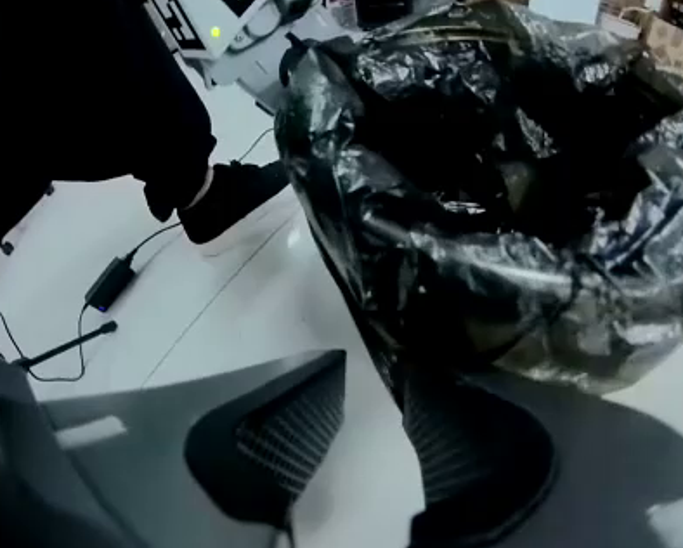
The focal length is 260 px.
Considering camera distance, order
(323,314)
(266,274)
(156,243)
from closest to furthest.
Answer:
(323,314)
(266,274)
(156,243)

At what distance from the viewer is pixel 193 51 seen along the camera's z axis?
12.3 centimetres

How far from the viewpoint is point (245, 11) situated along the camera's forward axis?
102 mm

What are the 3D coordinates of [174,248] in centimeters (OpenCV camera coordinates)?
(-36.8, -4.4, 53.5)

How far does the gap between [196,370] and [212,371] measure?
1.23 inches

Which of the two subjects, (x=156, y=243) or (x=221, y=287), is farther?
(x=156, y=243)

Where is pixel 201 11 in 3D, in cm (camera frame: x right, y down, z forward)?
(-8.2, -13.5, 9.1)

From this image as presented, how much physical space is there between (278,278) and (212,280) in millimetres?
135

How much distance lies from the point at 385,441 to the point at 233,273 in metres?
0.361

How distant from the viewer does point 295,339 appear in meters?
0.388

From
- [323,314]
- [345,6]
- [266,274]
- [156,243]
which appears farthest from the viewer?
[345,6]

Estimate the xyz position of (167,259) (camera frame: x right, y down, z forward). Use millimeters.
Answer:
(-376, -20, 524)

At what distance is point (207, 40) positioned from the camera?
106 mm

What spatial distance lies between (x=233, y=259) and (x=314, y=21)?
41.7 cm

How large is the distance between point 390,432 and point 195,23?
40.9cm

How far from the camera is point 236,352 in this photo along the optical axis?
0.396 m

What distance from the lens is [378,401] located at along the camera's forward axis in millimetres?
321

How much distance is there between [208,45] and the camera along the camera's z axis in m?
0.109

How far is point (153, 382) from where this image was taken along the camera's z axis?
15.74 inches

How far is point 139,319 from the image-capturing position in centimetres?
46.7

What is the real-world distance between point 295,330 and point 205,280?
21.3 cm

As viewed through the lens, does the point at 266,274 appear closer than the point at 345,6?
Yes

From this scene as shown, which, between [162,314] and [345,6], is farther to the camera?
[345,6]
